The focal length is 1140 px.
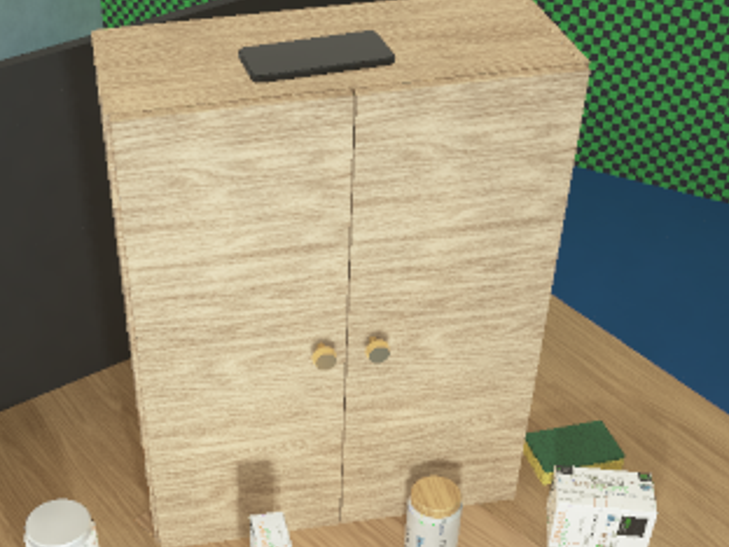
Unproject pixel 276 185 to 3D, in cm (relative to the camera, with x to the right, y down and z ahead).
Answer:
(-8.7, -8.7, 113.7)

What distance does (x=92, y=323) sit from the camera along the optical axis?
1.627 m

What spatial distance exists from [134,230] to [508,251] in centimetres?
40.5

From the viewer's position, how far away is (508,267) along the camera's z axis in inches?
50.03

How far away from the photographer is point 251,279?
1.193 metres

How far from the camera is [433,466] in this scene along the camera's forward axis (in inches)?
56.15

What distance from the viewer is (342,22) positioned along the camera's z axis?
1238mm

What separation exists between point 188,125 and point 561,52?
0.383m

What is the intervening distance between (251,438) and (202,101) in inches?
16.88

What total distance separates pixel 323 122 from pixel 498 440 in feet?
1.695

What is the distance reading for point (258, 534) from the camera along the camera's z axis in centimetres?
119.5

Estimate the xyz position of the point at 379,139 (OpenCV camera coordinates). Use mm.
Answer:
(14, -131, 1137)

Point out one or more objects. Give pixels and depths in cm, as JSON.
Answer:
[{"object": "box", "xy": [601, 510], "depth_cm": 138.9}]

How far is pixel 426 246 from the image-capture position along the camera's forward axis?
4.024 feet

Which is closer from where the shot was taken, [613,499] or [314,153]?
[314,153]

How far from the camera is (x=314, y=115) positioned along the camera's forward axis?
43.44 inches
